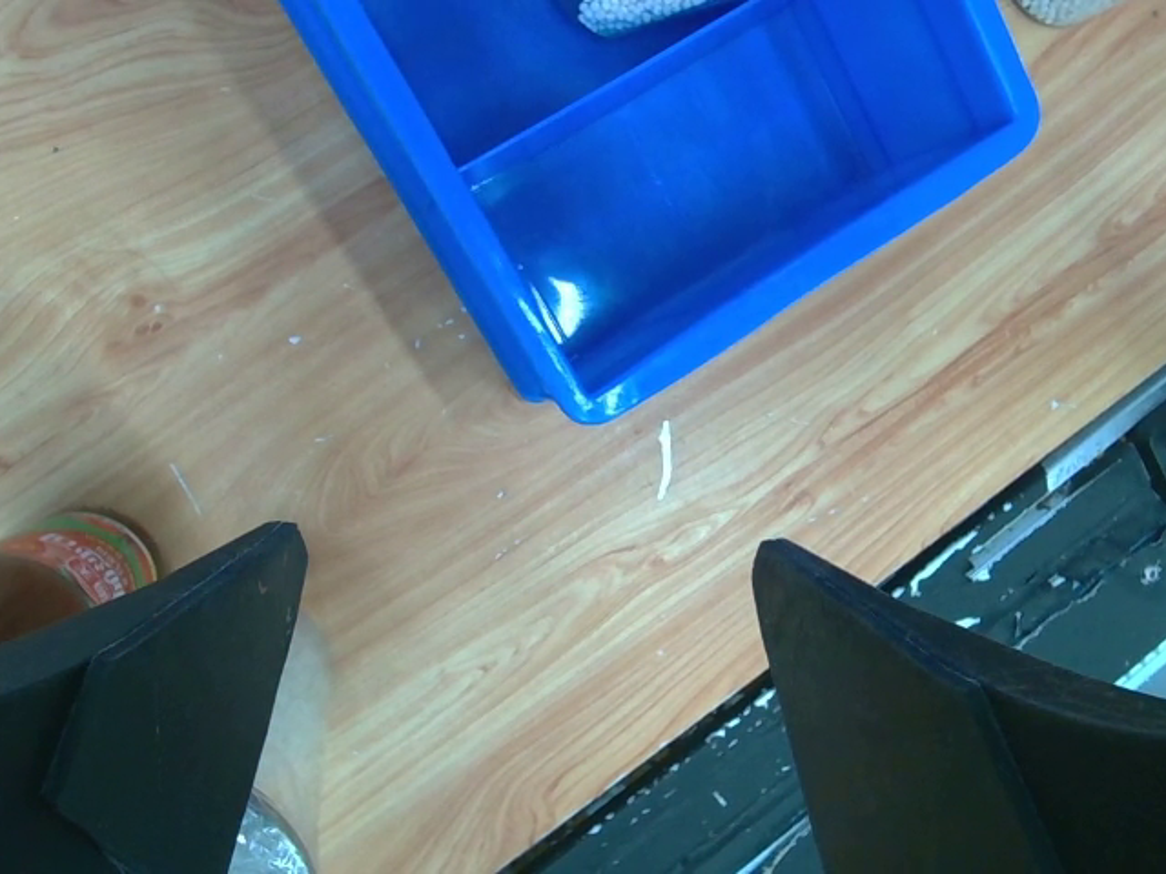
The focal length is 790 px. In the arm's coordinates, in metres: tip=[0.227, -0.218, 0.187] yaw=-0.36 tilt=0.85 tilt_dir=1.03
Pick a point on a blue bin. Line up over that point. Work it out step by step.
Blue bin: at (651, 177)
Spot straight below the gripper: (444, 470)
Error right in the image ≈ 0.084 m
Error up in the image ≈ 0.123 m
Image right, in the arm's axes = (cos(yaw), sin(yaw)) = (cos(-0.36), sin(-0.36)) = (0.936, -0.352)
Image up, in the arm's axes = (-sin(yaw), cos(yaw)) = (0.352, 0.936)
Move = error right × image right + error up × image up = 0.084 × (0.936, -0.352) + 0.123 × (0.352, 0.936) = (0.122, 0.086) m
New position = tip + move = (0.227, -0.218) + (0.122, 0.086) = (0.349, -0.132) m
Length of the move = √(0.122² + 0.086²) = 0.149 m
Lined up already (within 0.02 m)? 0.149 ≥ 0.02, so no
